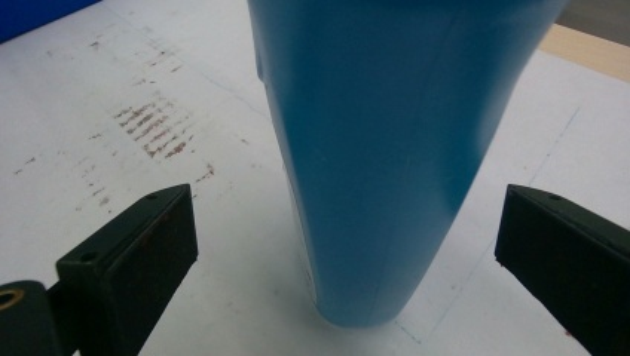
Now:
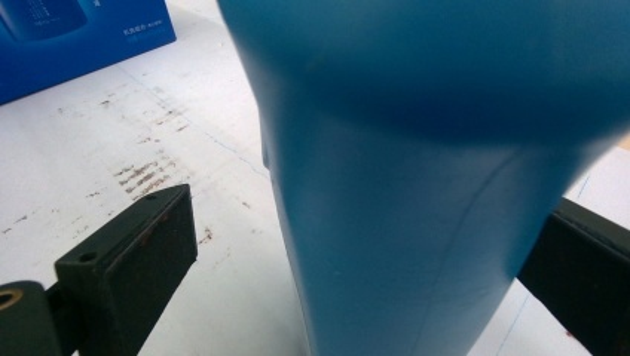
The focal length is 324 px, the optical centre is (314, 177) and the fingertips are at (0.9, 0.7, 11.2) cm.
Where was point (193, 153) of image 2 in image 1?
[190, 93]
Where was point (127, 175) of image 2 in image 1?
[126, 117]
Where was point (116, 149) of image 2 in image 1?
[112, 91]
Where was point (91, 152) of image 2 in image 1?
[87, 95]
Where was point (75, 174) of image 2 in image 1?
[74, 117]
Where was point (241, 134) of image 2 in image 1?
[236, 73]
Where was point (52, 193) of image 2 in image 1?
[55, 136]
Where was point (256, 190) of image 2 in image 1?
[254, 128]
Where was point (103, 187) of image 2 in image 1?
[104, 129]
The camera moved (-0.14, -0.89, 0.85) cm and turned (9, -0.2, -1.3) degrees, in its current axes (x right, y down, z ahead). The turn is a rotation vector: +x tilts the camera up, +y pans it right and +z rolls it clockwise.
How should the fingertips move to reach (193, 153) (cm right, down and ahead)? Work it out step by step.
Same point in image 1: (190, 93)
Lens distortion: small
With the camera's turn undone = (190, 93) rotated by (-9, 0.2, 1.3) degrees = (196, 143)
Shift in y = 143 - 153 = -10 px
Pixels from centre = 143 - 177 = -34 px
Depth = (focal length * move down - pixels from centre * move ahead) / shift = (324 * (-0.89) - (-34) * 0.85) / (-10) = (-288.36 - (-28.9)) / (-10) = -259.46 / (-10) = 25.9 cm
Right of the camera = (x - centre x) * depth / focal length = (193 - 314) * 25.9 / 324 = -9.7 cm
Down from the camera = (y - centre y) * depth / focal length = (153 - 177) * 25.9 / 324 = -1.9 cm
From the fingertips = (right, down, depth) - fingertips = (-9.7, -1.9, 25.9) - (0.9, 0.7, 11.2) = (-10.6, -2.6, 14.7) cm
Between the fingers? no
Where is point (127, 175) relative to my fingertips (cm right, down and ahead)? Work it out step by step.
Same point in image 1: (126, 117)
Lens distortion: small
With the camera's turn undone = (126, 117) rotated by (-9, 0.2, 1.3) degrees = (132, 164)
Shift in y = 164 - 175 = -11 px
Pixels from centre = 164 - 177 = -13 px
Depth = (focal length * move down - pixels from centre * move ahead) / shift = (324 * (-0.89) - (-13) * 0.85) / (-11) = (-288.36 - (-11.05)) / (-11) = -277.31 / (-11) = 25.2 cm
Right of the camera: about -14.7 cm
Down from the camera: about -0.1 cm
From the fingertips = (right, down, depth) - fingertips = (-14.7, -0.1, 25.2) - (0.9, 0.7, 11.2) = (-15.6, -0.8, 14.0) cm
Between the fingers? no
